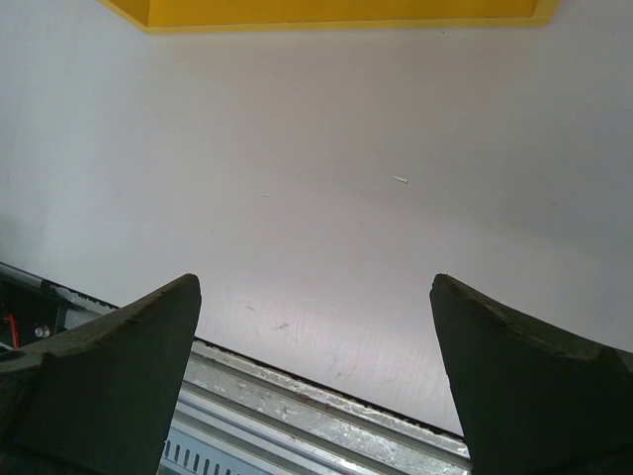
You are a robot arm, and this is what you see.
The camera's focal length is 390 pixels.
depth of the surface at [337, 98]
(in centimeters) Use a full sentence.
Along the camera's viewing axis, the surface at [337, 98] is 31.3 cm out.
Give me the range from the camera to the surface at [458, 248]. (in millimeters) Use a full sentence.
From the viewpoint of this photo, the surface at [458, 248] is 287 mm away.
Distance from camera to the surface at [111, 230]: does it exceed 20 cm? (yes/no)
yes
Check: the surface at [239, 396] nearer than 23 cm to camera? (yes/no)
no
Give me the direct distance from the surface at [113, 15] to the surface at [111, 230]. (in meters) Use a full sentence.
As the crow flies, the surface at [113, 15] to the surface at [111, 230] is 0.215 m.
